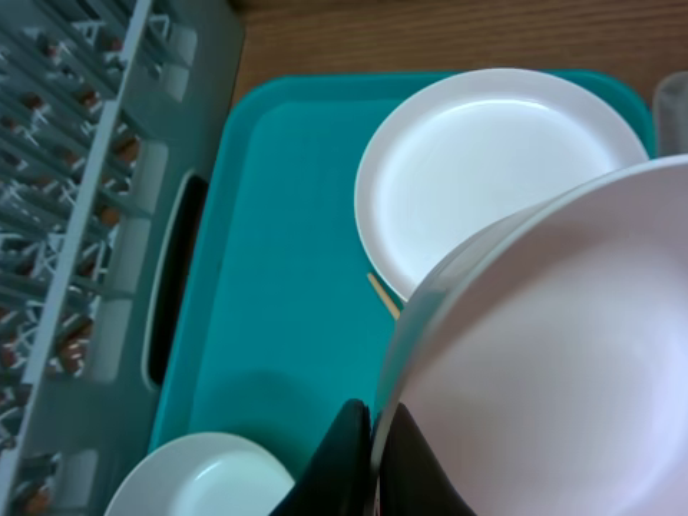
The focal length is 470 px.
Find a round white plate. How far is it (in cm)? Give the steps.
Pixel: (492, 172)
Edges: (357, 227), (589, 93)
Span in pixels = √((589 - 357)² + (227 - 93)²) = 268 px
Physical span ≈ 17.8 cm
Distance = focal length · physical span / span in pixels = 470 · 17.8 / 268 = 31.2 cm
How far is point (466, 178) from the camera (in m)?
0.323
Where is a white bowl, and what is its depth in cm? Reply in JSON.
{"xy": [607, 330], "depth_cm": 12.8}
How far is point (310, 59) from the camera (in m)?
0.393
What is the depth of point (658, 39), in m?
0.338
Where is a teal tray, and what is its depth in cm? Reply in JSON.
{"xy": [278, 288], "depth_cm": 32.5}
